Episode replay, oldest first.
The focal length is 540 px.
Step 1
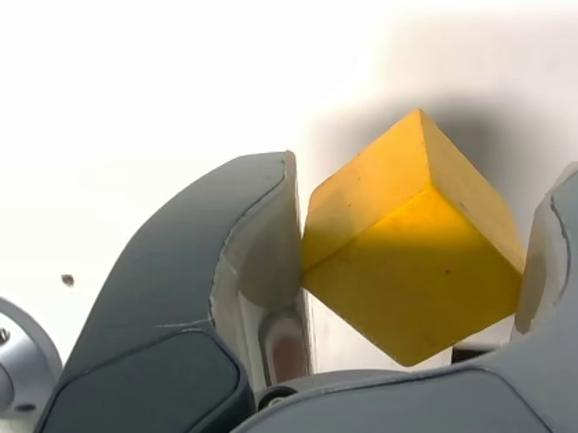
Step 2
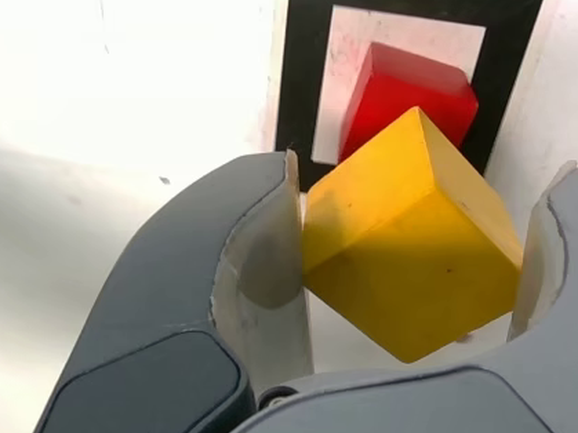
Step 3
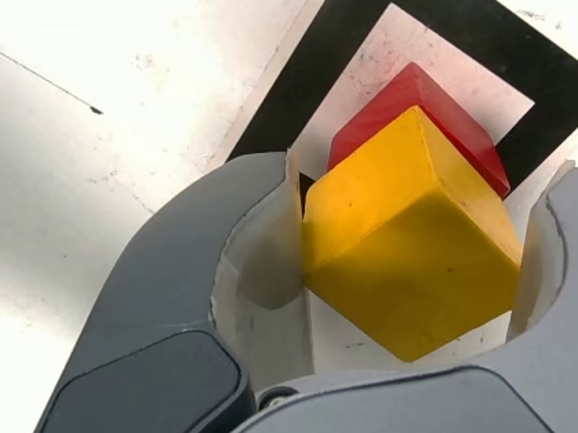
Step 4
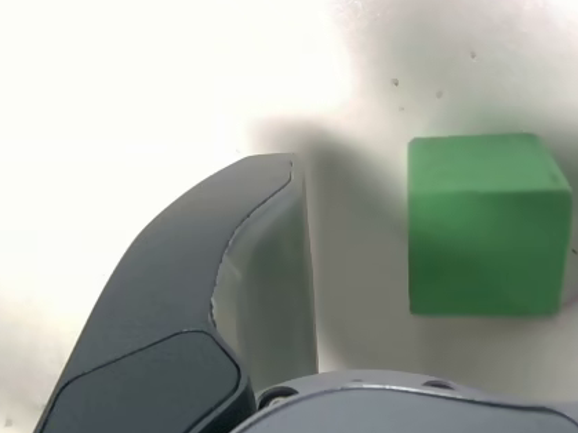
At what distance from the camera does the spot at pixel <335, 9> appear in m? About 0.157 m from the camera.
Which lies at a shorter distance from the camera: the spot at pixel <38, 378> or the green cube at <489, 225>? The green cube at <489, 225>.
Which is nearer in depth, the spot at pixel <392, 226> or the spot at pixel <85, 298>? Looks like the spot at pixel <392, 226>.
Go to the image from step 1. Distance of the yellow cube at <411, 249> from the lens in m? The yellow cube at <411, 249> sits about 0.113 m away.
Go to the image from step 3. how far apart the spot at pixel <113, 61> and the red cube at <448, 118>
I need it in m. Roughly 0.120 m in a straight line.
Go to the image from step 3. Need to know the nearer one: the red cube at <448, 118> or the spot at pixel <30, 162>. The red cube at <448, 118> sits closer.
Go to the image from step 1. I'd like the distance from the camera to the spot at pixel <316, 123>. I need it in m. The depth is 0.260 m.
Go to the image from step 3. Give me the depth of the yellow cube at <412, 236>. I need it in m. About 0.114 m from the camera.
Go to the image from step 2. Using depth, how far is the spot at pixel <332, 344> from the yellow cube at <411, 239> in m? Looks like 0.209 m.
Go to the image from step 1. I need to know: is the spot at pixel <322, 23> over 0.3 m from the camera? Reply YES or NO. NO
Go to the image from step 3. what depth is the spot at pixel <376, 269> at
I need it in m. Estimated at 0.119 m.
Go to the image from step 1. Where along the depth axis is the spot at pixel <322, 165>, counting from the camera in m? Somewhere near 0.269 m.
